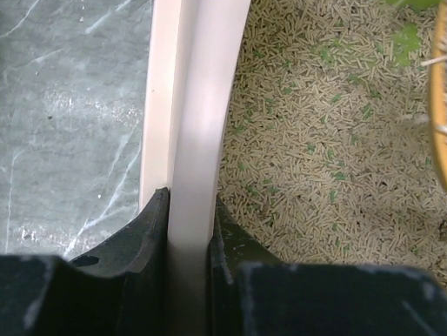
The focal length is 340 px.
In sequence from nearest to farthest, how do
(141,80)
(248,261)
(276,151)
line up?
1. (248,261)
2. (276,151)
3. (141,80)

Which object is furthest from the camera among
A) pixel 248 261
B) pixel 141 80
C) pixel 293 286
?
pixel 141 80

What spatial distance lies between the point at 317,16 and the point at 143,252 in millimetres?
227

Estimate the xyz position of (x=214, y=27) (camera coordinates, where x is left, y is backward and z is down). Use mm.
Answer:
(2, -79, -33)

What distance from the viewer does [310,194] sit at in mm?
236

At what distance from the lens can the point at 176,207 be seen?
9.2cm

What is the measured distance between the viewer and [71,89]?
0.829 ft

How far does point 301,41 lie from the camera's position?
0.246 meters

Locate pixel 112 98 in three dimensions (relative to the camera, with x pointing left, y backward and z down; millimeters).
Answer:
(85, -256, -53)

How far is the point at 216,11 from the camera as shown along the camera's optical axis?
0.078m

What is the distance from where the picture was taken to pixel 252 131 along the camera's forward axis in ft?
0.782

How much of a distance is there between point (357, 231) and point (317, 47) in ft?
0.436

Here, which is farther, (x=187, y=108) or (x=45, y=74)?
(x=45, y=74)

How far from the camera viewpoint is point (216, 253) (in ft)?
0.271

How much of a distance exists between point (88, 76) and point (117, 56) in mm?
27

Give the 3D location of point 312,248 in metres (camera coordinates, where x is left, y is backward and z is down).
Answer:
(-0.060, -0.235, 0.055)

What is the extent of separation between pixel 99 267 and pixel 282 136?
189mm

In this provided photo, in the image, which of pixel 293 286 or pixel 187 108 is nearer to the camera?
pixel 293 286

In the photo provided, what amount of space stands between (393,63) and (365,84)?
27 mm

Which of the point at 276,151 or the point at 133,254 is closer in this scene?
the point at 133,254

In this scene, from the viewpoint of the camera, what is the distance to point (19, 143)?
249 millimetres

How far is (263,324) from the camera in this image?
0.031 m

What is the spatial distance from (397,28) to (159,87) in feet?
0.640
